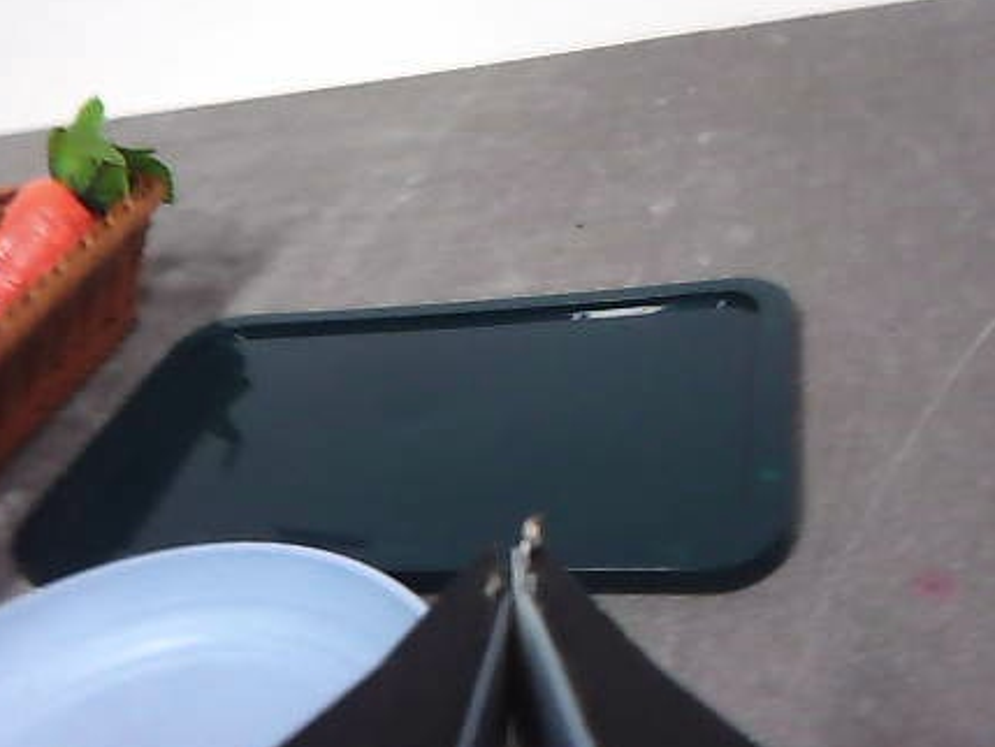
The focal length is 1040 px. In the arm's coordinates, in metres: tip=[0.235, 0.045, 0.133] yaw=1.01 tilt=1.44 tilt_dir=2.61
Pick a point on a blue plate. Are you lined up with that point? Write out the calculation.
Blue plate: pixel (77, 690)
Where the gripper would land, going straight down: below the picture
Gap right in the picture ~ -0.148 m
Gap up in the picture ~ 0.125 m
Picture right, in the arm's axes = (cos(yaw), sin(yaw)) = (cos(1.01), sin(1.01)) = (0.532, 0.847)
Picture up, in the arm's axes = (-sin(yaw), cos(yaw)) = (-0.847, 0.532)
Move = gap right * picture right + gap up * picture up = -0.148 * (0.532, 0.847) + 0.125 * (-0.847, 0.532) = (-0.185, -0.059) m
New position = tip + move = (0.235, 0.045) + (-0.185, -0.059) = (0.050, -0.014) m
Length of the move = sqrt((-0.185)**2 + (-0.059)**2) = 0.194 m
Lined up (within 0.02 m)? 0.194 >= 0.02, so no
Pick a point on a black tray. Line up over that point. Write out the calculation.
Black tray: pixel (446, 428)
Where the gripper would land, going straight down: below the picture
Gap right in the picture ~ -0.044 m
Gap up in the picture ~ 0.221 m
Picture right, in the arm's axes = (cos(yaw), sin(yaw)) = (cos(1.01), sin(1.01)) = (0.532, 0.847)
Picture up, in the arm's axes = (-sin(yaw), cos(yaw)) = (-0.847, 0.532)
Move = gap right * picture right + gap up * picture up = -0.044 * (0.532, 0.847) + 0.221 * (-0.847, 0.532) = (-0.211, 0.080) m
New position = tip + move = (0.235, 0.045) + (-0.211, 0.080) = (0.024, 0.125) m
Length of the move = sqrt((-0.211)**2 + 0.080**2) = 0.226 m
Lined up before moving (within 0.02 m)? 0.226 >= 0.02, so no
